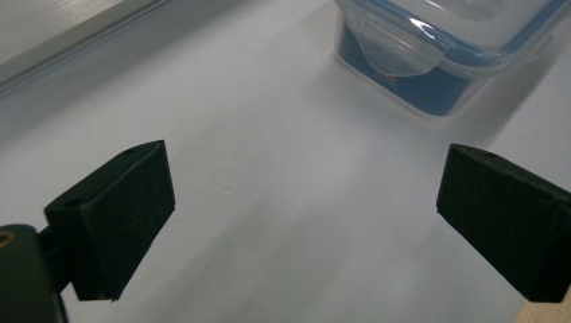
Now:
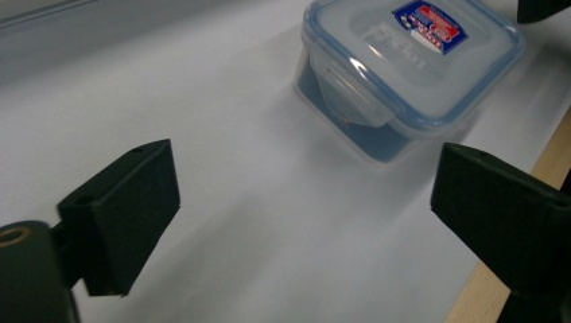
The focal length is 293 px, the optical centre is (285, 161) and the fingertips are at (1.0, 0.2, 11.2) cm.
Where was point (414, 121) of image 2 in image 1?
[470, 57]
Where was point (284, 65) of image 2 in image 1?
[323, 38]
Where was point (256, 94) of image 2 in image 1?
[297, 70]
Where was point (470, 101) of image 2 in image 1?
[538, 26]
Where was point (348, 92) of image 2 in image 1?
[389, 42]
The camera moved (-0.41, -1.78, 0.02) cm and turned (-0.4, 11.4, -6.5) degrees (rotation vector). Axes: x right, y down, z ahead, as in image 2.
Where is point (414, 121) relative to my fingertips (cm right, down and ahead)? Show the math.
In image 1: (470, 57)
Lens distortion: small
With the camera's turn undone = (470, 57) rotated by (0.4, -11.4, 6.5) degrees = (406, 81)
Disparity in y = 81 - 121 = -40 px
Pixels from centre = 81 - 161 = -80 px
Depth = (focal length · move down - pixels from centre · move ahead) / disparity = (293 · (-1.78) - (-80) · 0.02) / (-40) = (-521.54 - (-1.6)) / (-40) = -519.94 / (-40) = 13.0 cm
Right of the camera = (x - centre x) · depth / focal length = (414 - 285) · 13.0 / 293 = 5.7 cm
Down from the camera = (y - centre y) · depth / focal length = (121 - 161) · 13.0 / 293 = -1.8 cm
From the fingertips = (right, down, depth) - fingertips = (5.7, -1.8, 13.0) - (1.0, 0.2, 11.2) = (4.7, -2.0, 1.8) cm
Is that point where the fingertips would close? no
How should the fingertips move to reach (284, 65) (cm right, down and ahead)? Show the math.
In image 1: (323, 38)
Lens distortion: small
With the camera's turn undone = (323, 38) rotated by (0.4, -11.4, 6.5) degrees = (278, 39)
Disparity in y = 39 - 65 = -26 px
Pixels from centre = 39 - 161 = -122 px
Depth = (focal length · move down - pixels from centre · move ahead) / disparity = (293 · (-1.78) - (-122) · 0.02) / (-26) = (-521.54 - (-2.44)) / (-26) = -519.1 / (-26) = 20.0 cm
Right of the camera = (x - centre x) · depth / focal length = (284 - 285) · 20.0 / 293 = -0.1 cm
Down from the camera = (y - centre y) · depth / focal length = (65 - 161) · 20.0 / 293 = -6.6 cm
From the fingertips = (right, down, depth) - fingertips = (-0.1, -6.6, 20.0) - (1.0, 0.2, 11.2) = (-1.1, -6.8, 8.8) cm
Is that point where the fingertips would close? no
